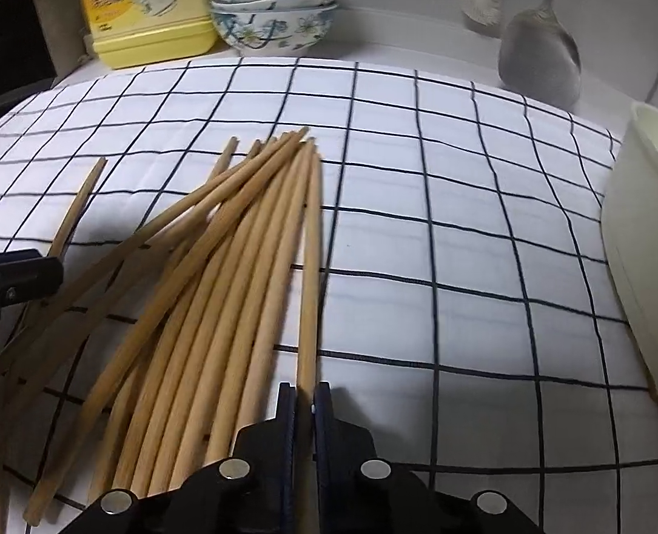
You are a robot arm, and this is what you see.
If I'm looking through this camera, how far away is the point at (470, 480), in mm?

109 millimetres.

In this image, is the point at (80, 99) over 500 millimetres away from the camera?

No.

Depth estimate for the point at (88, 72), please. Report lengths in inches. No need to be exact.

13 inches.

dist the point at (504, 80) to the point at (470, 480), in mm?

353 millimetres.

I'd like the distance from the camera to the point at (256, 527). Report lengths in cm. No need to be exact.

6 centimetres.

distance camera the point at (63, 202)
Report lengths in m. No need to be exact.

0.18 metres.

